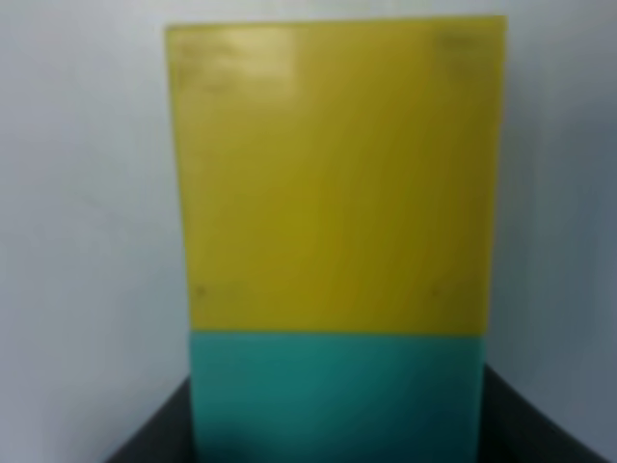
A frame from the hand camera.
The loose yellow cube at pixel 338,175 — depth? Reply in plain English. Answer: It's about 0.081 meters away.
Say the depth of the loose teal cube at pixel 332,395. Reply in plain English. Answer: 0.091 meters from the camera.
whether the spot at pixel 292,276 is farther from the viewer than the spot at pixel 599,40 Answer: no
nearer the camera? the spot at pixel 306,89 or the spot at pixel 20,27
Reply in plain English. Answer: The spot at pixel 306,89.
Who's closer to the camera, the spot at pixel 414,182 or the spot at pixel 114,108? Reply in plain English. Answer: Going with the spot at pixel 414,182.
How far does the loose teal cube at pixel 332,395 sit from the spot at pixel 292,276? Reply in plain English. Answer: Roughly 0.020 meters.
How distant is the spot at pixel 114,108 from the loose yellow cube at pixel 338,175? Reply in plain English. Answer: Estimated: 0.053 meters.
